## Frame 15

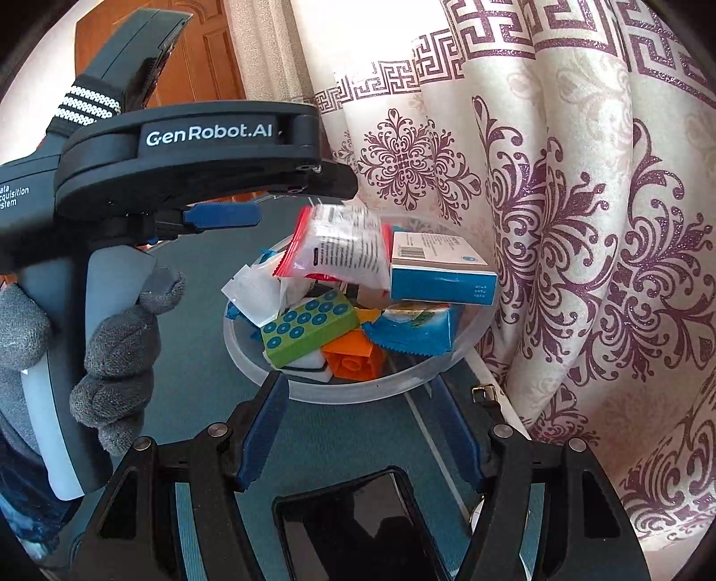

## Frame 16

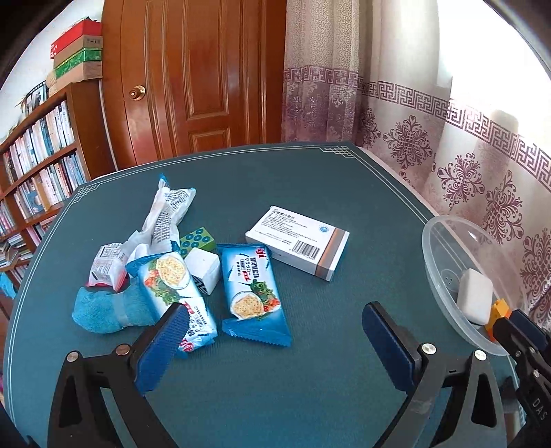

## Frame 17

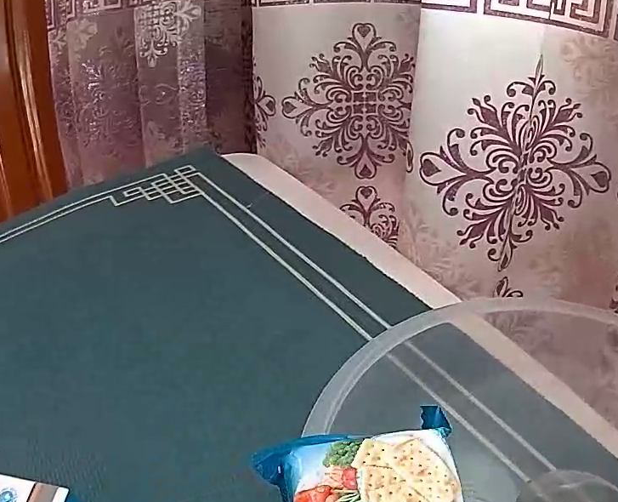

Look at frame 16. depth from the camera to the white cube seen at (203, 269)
Estimated at 18.3 centimetres.
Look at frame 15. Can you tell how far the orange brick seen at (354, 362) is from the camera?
The depth is 16.9 centimetres.
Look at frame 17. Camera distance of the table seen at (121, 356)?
The table seen at (121, 356) sits about 26.8 centimetres away.
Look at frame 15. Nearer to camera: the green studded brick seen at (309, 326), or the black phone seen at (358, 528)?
The black phone is the nearer one.
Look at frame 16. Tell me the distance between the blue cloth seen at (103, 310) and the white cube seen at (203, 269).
Straight line: 10.9 centimetres.
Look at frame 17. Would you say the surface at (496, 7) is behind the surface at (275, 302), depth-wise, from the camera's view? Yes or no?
no
